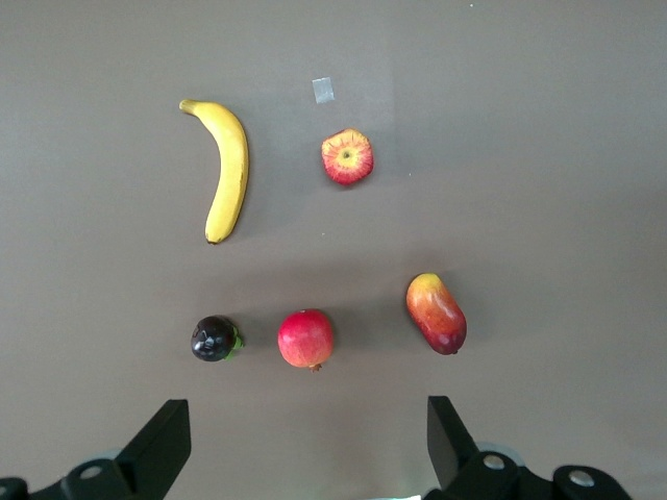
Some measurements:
### Measured from the camera, is the spot at pixel (44, 454) farther than the spot at pixel (503, 98)? Answer yes or no.
Yes

### What distance separates the spot at pixel (604, 314) from the camera, in meters? Tell me briefly.
Looks like 0.598 m.

### For the log: distance between the spot at pixel (412, 474) and the spot at pixel (307, 316), in meters? Tell me briefly.
That's roughly 0.341 m.

### Is the spot at pixel (184, 430) nearer the camera than the spot at pixel (412, 474) is? Answer yes or no.
Yes

### How much distance separates the camera from the spot at pixel (307, 316), in meters? Tell me briefly.
The spot at pixel (307, 316) sits about 0.558 m away.

